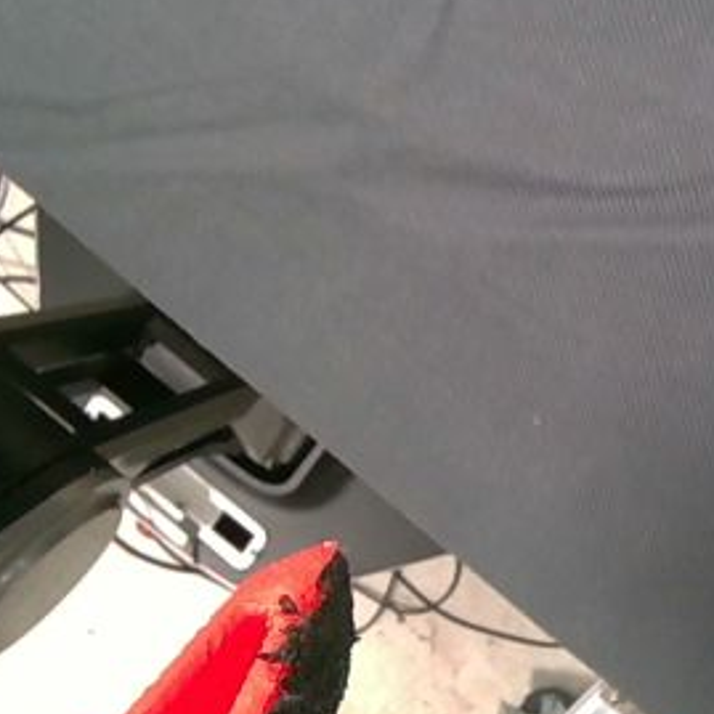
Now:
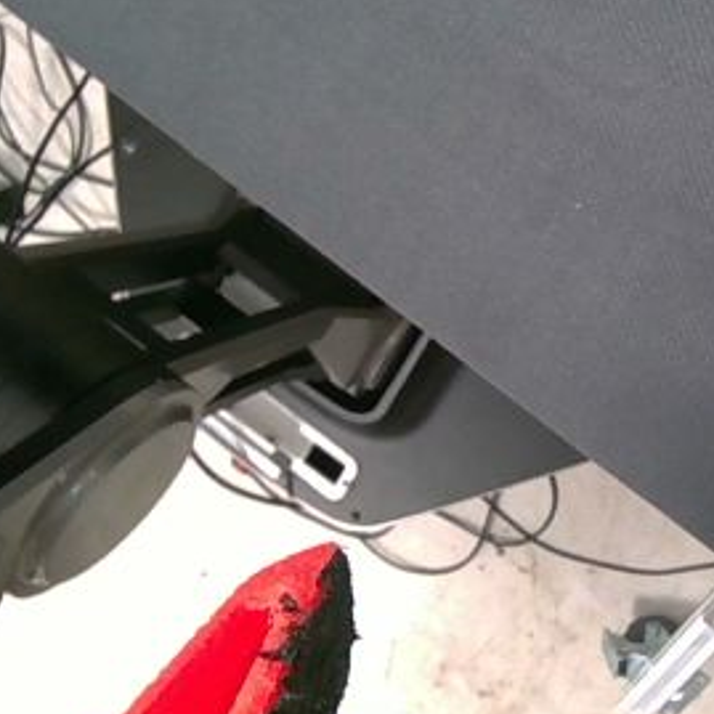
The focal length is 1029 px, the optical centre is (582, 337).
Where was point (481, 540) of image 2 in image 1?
[382, 606]
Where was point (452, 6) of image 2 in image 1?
[442, 255]
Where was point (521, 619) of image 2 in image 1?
[417, 687]
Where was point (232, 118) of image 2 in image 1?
[239, 319]
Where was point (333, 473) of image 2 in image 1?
[241, 542]
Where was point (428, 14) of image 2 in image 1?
[421, 258]
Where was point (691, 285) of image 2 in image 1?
[627, 492]
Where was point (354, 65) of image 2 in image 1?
[353, 290]
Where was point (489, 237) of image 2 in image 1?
[459, 439]
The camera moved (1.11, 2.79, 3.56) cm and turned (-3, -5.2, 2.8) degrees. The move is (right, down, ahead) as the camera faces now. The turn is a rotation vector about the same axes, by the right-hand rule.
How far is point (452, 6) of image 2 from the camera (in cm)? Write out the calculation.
In image 1: (442, 255)
Lens distortion: small
Without the rotation = (442, 255) rotated by (3, 5.2, -2.8) degrees = (531, 206)
Disparity in y = 206 − 6 = 200 px
Pixels from centre = 206 − 337 = -131 px
Depth = (focal length × move down − pixels from centre × move ahead) / disparity = (1029 × 2.79 − (-131) × 3.56) / 200 = (2870.91 − (-466.36)) / 200 = 3337.27 / 200 = 16.7 cm
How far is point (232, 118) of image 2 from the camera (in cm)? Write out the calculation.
In image 1: (239, 319)
Lens distortion: small
Without the rotation = (239, 319) rotated by (3, 5.2, -2.8) degrees = (338, 280)
Disparity in y = 280 − 118 = 162 px
Pixels from centre = 280 − 337 = -57 px
Depth = (focal length × move down − pixels from centre × move ahead) / disparity = (1029 × 2.79 − (-57) × 3.56) / 162 = (2870.91 − (-202.92)) / 162 = 3073.83 / 162 = 19.0 cm
